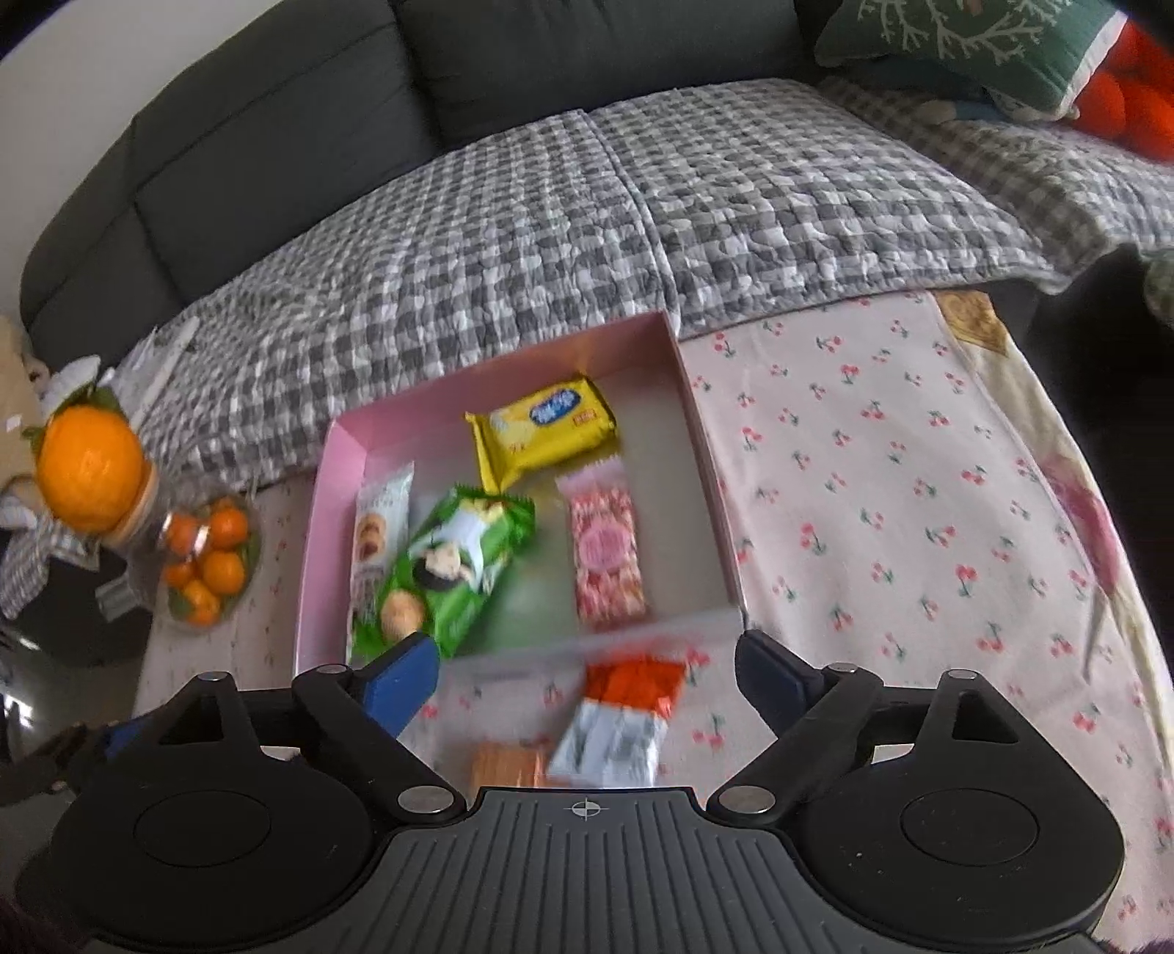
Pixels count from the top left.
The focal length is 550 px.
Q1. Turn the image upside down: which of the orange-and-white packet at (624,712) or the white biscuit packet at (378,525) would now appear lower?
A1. the white biscuit packet

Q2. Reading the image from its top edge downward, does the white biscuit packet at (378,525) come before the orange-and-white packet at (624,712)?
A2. yes

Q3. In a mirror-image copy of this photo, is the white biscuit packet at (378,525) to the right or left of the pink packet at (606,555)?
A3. right

